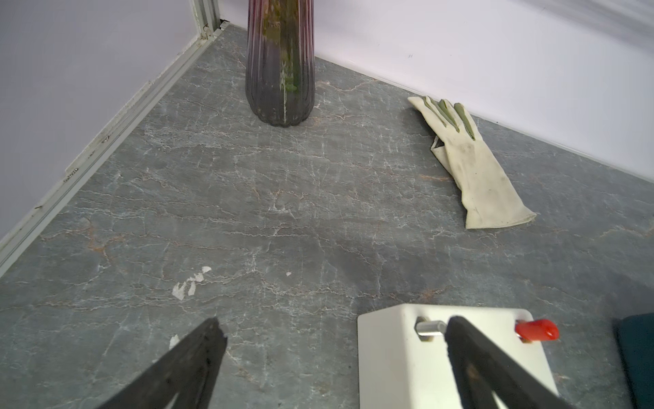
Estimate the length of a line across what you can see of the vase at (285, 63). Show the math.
True size: about 8.8 cm
Edge pixels: (246, 63), (314, 63)
Apparent size = 314 - 246 = 68 px
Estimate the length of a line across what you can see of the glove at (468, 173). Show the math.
True size: about 25.0 cm
Edge pixels: (418, 96), (504, 227)
Apparent size = sqrt((504 - 418)^2 + (227 - 96)^2) = 157 px
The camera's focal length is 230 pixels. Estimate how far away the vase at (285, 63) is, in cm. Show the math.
Distance from the camera = focal length * true size / apparent size = 230 * 8.8 / 68 = 29.8 cm
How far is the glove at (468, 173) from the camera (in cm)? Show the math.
Distance from the camera = focal length * true size / apparent size = 230 * 25.0 / 157 = 36.6 cm
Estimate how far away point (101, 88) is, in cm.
29.9
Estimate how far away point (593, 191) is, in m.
0.438
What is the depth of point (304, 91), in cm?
32.7
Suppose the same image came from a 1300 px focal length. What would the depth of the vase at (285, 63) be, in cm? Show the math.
Distance from the camera = focal length * true size / apparent size = 1300 * 8.8 / 68 = 168.2 cm
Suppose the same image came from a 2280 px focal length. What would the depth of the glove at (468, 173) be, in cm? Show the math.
Distance from the camera = focal length * true size / apparent size = 2280 * 25.0 / 157 = 363.1 cm
